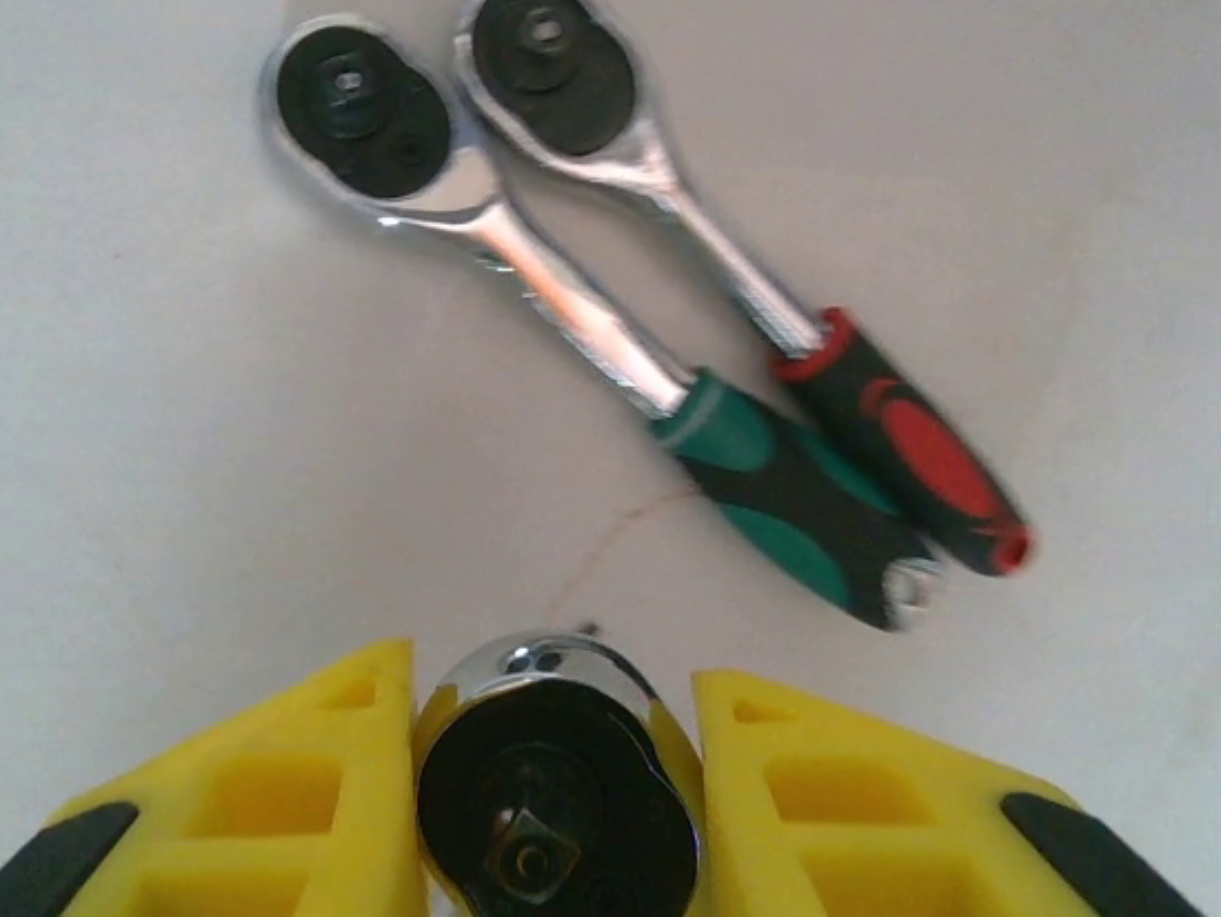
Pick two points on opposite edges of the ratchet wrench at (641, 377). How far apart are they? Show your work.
True size ≈ 14.9 cm
Opposite edges: (282, 43), (908, 625)
Size in the image = √((908 − 282)² + (625 − 43)²) = 855 px
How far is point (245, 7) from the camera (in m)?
0.14
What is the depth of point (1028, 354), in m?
0.18
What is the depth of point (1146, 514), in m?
0.20
